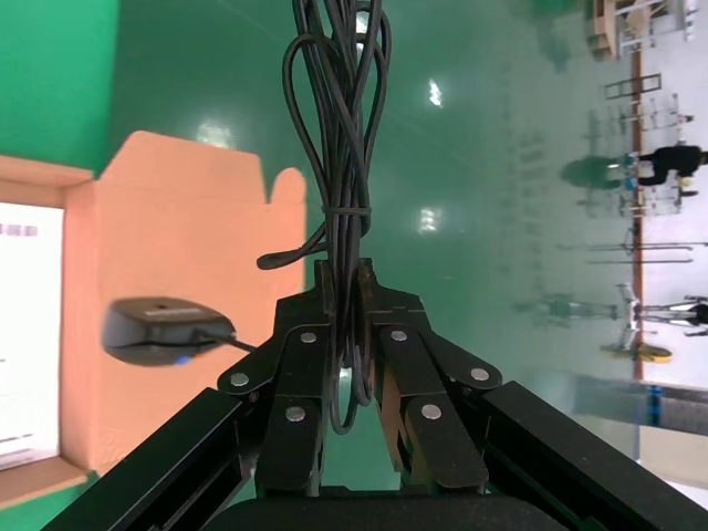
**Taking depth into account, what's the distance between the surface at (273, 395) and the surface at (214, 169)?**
35.0 centimetres.

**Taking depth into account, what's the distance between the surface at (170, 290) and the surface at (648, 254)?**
407.5 centimetres.

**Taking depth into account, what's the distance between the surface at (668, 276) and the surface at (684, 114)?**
115.0 centimetres.

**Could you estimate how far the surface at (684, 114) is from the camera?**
360.7 centimetres.

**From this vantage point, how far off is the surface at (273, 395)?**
10.3 centimetres.

